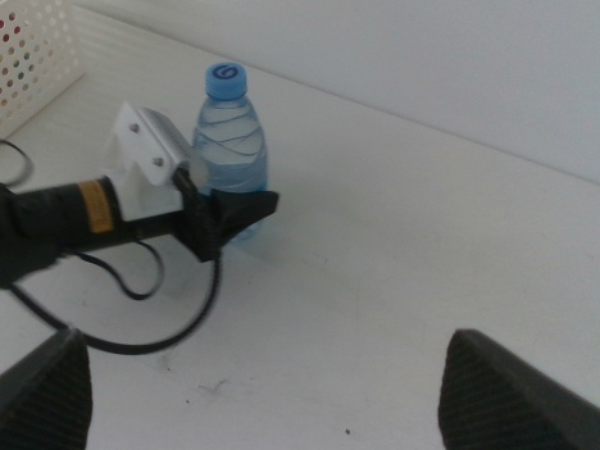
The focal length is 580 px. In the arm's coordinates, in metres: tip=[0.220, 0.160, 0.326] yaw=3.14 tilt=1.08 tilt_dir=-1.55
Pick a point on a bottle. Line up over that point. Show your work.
Bottle: at (227, 140)
Where the gripper would land: below the image
Gap right in the image: about -0.022 m
Gap up in the image: about 0.283 m
Image right, in the arm's axes = (cos(yaw), sin(yaw)) = (cos(3.14), sin(3.14)) = (-1.000, 0.002)
Image up, in the arm's axes = (-sin(yaw), cos(yaw)) = (-0.002, -1.000)
Move = gap right * image right + gap up * image up = -0.022 * (-1.000, 0.002) + 0.283 * (-0.002, -1.000) = (0.021, -0.283) m
Target = tip + move = (0.220, 0.160) + (0.021, -0.283) = (0.241, -0.123) m
Length of the move = sqrt(0.021^2 + (-0.283)^2) = 0.284 m
Lined up before moving (within 0.02 m)? 0.284 >= 0.02, so no
